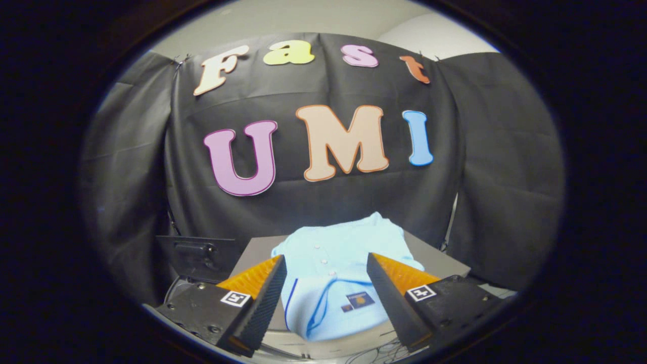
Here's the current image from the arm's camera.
| estimated depth of the dark lid at (197, 255) | 34.4 centimetres |
| estimated depth of the light blue polo shirt at (336, 253) | 24.7 centimetres |
| estimated depth of the surface at (415, 134) | 62.7 centimetres |
| estimated depth of the surface at (319, 181) | 60.1 centimetres |
